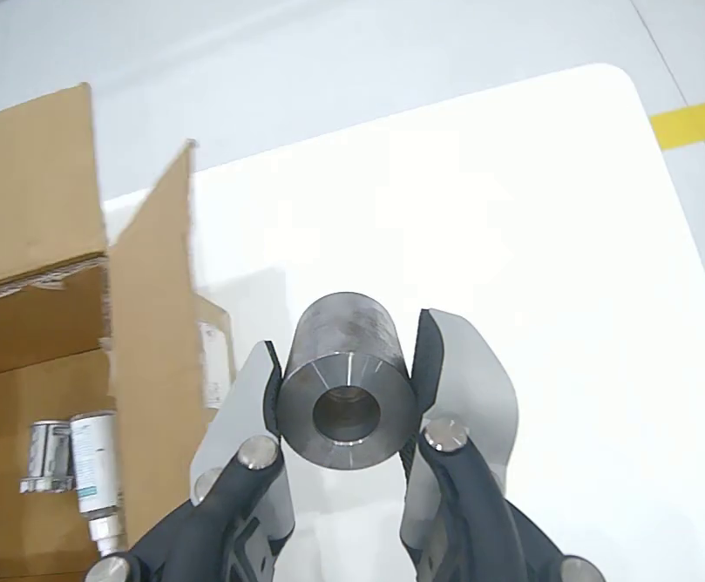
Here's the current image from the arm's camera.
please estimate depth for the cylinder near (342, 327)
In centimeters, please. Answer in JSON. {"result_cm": 11.5}
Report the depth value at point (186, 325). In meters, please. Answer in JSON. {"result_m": 0.182}
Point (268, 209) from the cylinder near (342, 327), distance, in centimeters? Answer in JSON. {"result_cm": 34.6}
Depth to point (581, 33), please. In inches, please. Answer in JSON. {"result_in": 44.2}
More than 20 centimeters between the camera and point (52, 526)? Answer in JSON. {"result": true}
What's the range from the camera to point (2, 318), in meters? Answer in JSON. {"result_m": 0.326}
